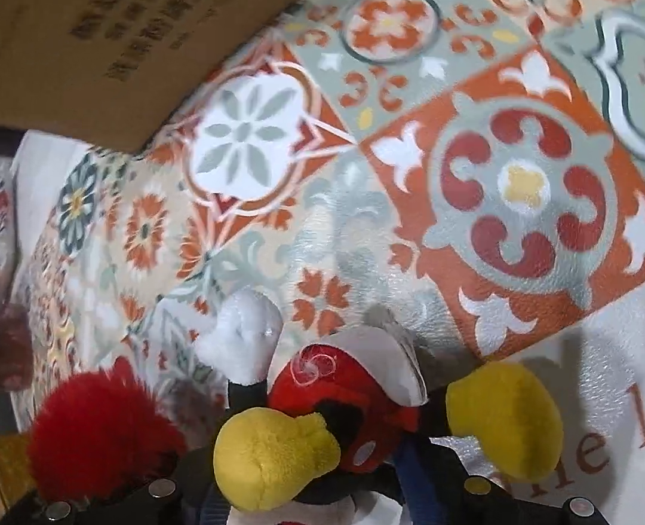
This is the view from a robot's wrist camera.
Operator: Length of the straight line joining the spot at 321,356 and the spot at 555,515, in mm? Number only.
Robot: 76
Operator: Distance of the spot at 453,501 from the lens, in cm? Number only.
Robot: 6.6
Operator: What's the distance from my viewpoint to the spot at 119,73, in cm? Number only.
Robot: 16.3
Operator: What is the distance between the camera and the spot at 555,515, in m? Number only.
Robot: 0.059
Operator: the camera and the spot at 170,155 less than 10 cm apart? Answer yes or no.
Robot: No.
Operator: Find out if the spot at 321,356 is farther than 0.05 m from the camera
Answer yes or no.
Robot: Yes.
